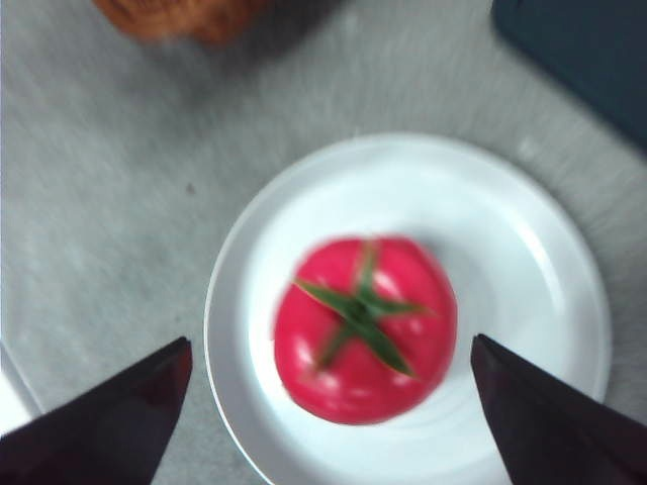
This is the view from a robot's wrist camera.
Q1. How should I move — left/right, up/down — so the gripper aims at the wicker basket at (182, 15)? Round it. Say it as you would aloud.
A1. left: seven centimetres / up: nine centimetres

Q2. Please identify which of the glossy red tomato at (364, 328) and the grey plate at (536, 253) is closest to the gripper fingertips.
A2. the glossy red tomato

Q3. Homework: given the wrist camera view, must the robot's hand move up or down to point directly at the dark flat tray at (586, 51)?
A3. up

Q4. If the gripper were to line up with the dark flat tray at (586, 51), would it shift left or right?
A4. right

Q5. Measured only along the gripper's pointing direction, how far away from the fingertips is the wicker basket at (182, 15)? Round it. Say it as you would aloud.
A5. fourteen centimetres

